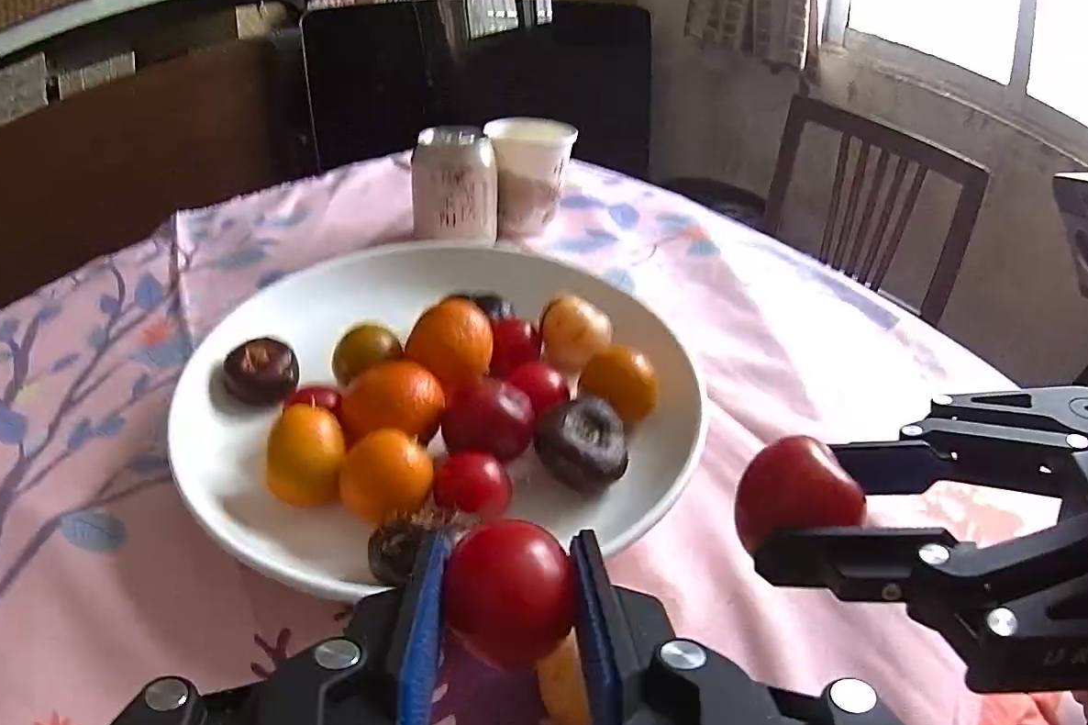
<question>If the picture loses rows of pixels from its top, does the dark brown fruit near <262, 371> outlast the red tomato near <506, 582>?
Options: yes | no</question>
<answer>no</answer>
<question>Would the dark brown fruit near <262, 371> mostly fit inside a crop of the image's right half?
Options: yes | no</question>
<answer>no</answer>
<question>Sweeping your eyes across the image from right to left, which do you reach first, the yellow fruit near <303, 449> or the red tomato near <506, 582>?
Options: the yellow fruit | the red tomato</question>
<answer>the red tomato</answer>
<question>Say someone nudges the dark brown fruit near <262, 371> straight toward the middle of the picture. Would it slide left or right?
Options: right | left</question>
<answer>right</answer>
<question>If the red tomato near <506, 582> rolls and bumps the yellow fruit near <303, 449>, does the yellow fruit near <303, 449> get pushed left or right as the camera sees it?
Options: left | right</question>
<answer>left</answer>
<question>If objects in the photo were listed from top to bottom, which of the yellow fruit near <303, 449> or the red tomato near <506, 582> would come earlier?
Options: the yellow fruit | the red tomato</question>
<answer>the yellow fruit</answer>
